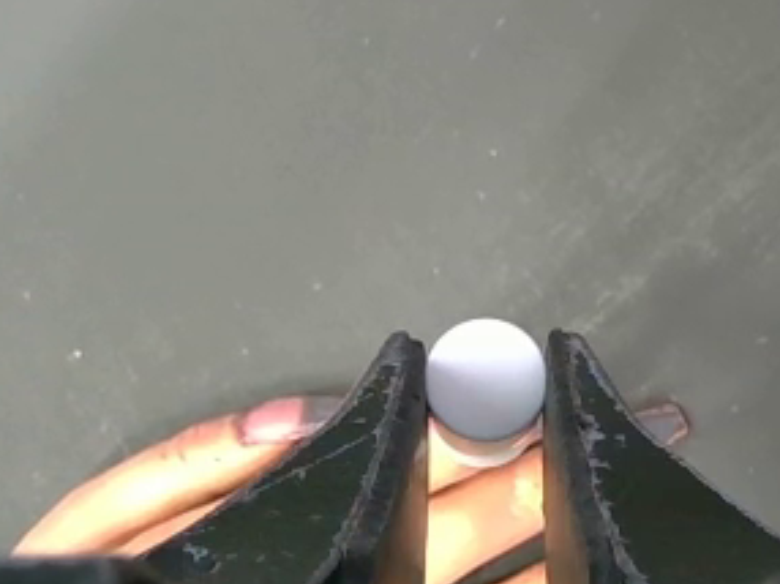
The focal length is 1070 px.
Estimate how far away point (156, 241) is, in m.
0.249
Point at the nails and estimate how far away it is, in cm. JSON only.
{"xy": [279, 418], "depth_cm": 22.2}
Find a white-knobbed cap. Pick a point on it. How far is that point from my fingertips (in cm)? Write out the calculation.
Where the fingertips would meet: pixel (494, 358), depth ~ 14.9 cm
White-knobbed cap: pixel (486, 383), depth ~ 13.3 cm
Ahead = object depth - fingertip depth = 13.3 - 14.9 = -1.6 cm
Right of the fingertips ~ -0.1 cm
Down from the fingertips ~ 0.1 cm
Distance = sqrt(ahead**2 + right**2 + down**2) = sqrt((-1.6)**2 + (-0.1)**2 + 0.1**2) = 1.6 cm
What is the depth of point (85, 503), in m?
0.232
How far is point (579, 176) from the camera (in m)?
0.208
